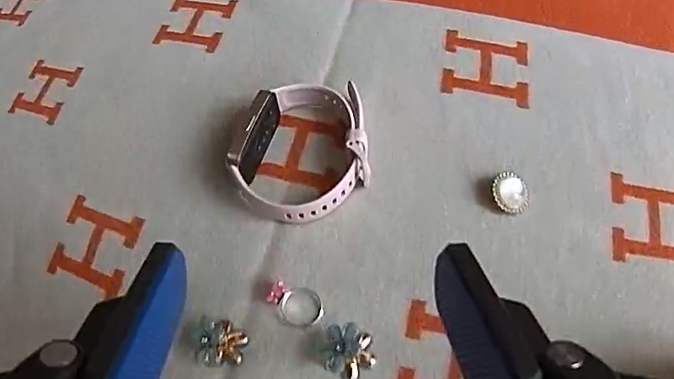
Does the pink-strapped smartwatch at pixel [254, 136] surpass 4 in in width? no
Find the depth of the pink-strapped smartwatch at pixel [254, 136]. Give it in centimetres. Its depth is about 23.0 cm.
